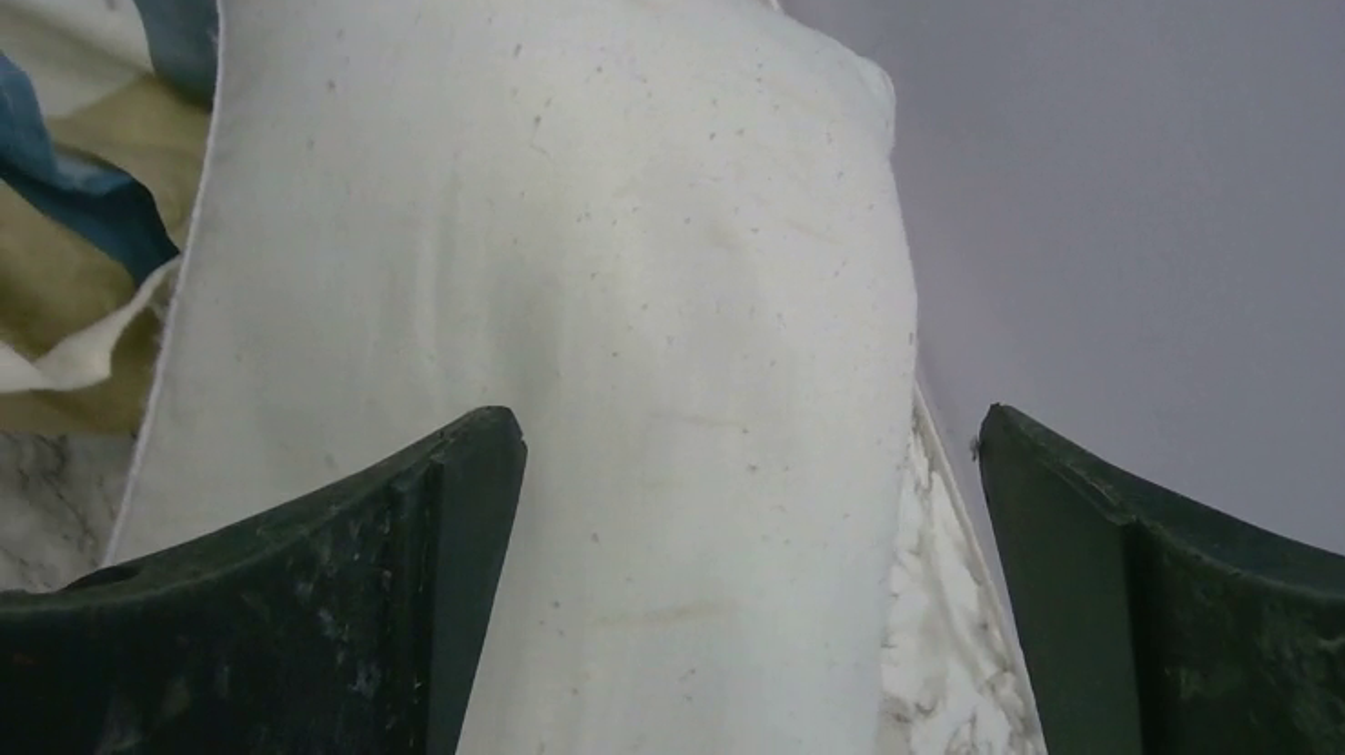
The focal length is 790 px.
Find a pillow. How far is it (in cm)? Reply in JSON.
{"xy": [546, 355], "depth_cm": 23.5}
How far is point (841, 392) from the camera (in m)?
0.291
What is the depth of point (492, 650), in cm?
20.5
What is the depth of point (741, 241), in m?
0.278
